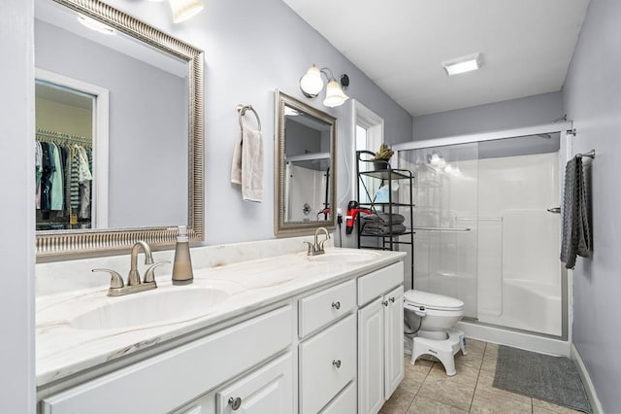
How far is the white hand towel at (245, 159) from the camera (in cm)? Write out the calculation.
Edges: (248, 126), (246, 200)
True size: about 35.8 cm
Size in pixels = sqrt((248 - 246)^2 + (200 - 126)^2) = 74 px
Focal length: about 320 px
Distance from the camera = focal length * true size / size in pixels = 320 * 35.8 / 74 = 154.8 cm
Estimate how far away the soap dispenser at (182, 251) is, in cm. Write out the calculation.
Edges: (182, 225), (182, 284)
True size: about 21.2 cm
Size in pixels = 284 - 225 = 59 px
Distance from the camera = focal length * true size / size in pixels = 320 * 21.2 / 59 = 115.0 cm
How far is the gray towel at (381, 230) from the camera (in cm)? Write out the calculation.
Edges: (361, 230), (405, 230)
True size: about 35.2 cm
Size in pixels = 405 - 361 = 44 px
Distance from the camera = focal length * true size / size in pixels = 320 * 35.2 / 44 = 256.0 cm
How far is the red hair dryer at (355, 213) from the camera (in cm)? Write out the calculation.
Edges: (350, 200), (350, 234)
True size: about 25.7 cm
Size in pixels = 234 - 200 = 34 px
Distance from the camera = focal length * true size / size in pixels = 320 * 25.7 / 34 = 241.9 cm
